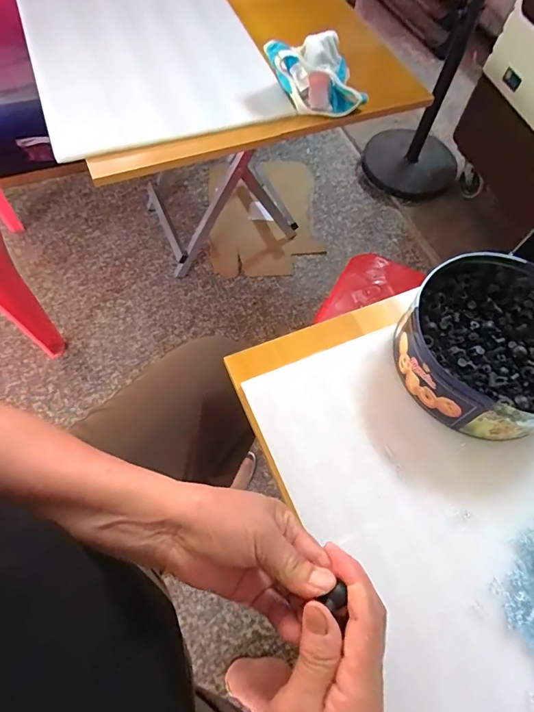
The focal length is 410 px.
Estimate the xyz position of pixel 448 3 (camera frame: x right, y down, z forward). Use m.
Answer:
(0.745, -1.447, 1.670)

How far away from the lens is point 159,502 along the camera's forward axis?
10.65 inches

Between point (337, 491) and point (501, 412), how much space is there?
6.71 inches

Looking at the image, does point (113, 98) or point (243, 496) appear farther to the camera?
point (113, 98)

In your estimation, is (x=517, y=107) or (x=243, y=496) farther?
(x=517, y=107)

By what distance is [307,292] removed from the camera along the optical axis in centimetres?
114.6

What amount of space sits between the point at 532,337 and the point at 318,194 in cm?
102.5

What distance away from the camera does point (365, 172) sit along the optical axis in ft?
4.442

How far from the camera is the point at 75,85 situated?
1.164m

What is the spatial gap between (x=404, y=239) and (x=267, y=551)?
1133 mm

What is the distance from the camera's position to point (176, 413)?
1.669 ft

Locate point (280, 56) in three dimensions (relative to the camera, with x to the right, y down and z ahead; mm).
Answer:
(21, -469, 637)

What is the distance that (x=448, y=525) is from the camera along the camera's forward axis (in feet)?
1.272

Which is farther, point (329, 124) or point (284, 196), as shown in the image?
point (284, 196)

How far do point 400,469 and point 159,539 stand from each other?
25.5cm

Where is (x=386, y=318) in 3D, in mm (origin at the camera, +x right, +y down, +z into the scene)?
(145, -45, 494)

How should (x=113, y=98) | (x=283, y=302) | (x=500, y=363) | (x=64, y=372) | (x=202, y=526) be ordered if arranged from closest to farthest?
(x=202, y=526)
(x=500, y=363)
(x=64, y=372)
(x=283, y=302)
(x=113, y=98)

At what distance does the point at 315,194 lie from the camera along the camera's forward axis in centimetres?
133.3

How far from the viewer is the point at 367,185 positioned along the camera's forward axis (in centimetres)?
132.8

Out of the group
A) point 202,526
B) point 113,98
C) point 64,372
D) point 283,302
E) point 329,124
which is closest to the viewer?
point 202,526

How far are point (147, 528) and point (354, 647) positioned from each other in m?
0.142

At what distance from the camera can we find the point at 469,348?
0.447 meters

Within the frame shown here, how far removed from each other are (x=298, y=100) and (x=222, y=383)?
496mm
